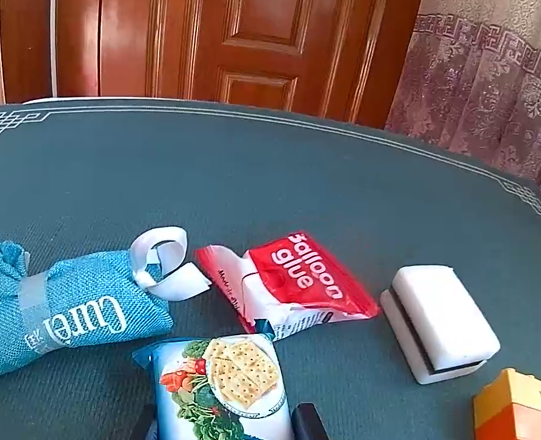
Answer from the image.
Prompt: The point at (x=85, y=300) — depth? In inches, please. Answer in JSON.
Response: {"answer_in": 4.8}

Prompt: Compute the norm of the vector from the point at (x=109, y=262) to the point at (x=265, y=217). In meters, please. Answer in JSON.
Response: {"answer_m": 0.130}

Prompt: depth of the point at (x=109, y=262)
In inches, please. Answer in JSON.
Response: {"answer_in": 5.4}

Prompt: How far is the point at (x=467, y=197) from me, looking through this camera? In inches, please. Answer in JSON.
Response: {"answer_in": 14.4}

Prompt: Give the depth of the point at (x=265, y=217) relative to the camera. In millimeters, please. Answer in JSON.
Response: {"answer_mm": 252}

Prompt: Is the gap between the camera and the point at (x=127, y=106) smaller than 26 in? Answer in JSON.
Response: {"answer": true}

